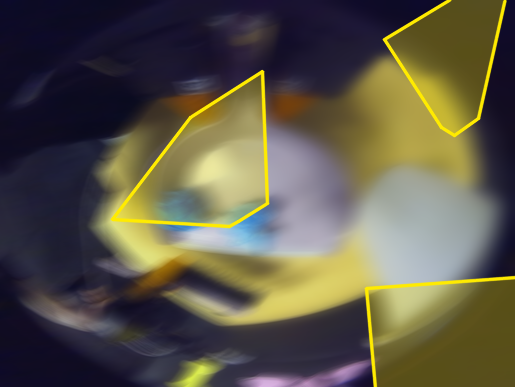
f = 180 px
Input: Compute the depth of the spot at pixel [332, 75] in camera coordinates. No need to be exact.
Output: 6 cm.
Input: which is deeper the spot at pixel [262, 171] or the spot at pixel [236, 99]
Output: The spot at pixel [262, 171].
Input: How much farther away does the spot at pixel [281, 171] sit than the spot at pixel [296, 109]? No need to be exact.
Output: 4 cm.
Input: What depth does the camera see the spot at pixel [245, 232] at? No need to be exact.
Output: 14 cm.
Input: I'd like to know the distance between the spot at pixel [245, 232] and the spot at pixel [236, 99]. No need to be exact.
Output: 12 cm.
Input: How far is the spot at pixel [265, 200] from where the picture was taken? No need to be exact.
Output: 15 cm.
